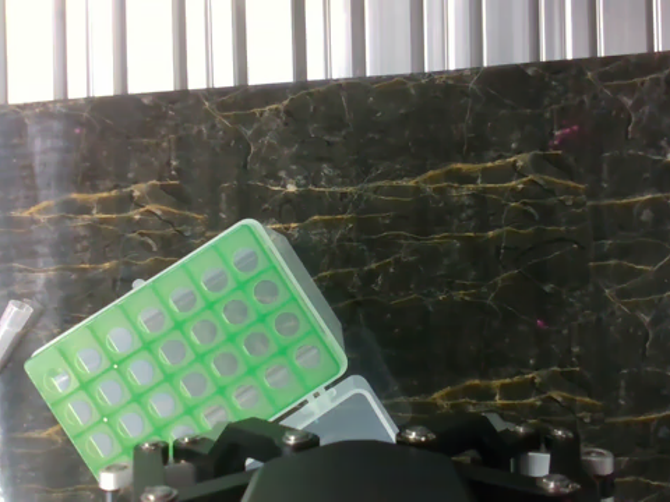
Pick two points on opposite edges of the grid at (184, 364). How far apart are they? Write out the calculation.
True size ≈ 12.3 cm
Edges: (70, 437), (301, 291)
Apparent size = √((301 − 70)² + (437 − 291)²) = 273 px
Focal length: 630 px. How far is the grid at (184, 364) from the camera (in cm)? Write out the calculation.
Depth = focal length × true size ÷ apparent size = 630 × 12.3 ÷ 273 = 28.4 cm
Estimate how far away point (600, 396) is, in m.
0.423
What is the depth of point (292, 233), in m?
0.420
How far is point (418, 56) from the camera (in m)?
0.423
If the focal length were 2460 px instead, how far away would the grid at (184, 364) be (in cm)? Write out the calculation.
Depth = focal length × true size ÷ apparent size = 2460 × 12.3 ÷ 273 = 110.8 cm
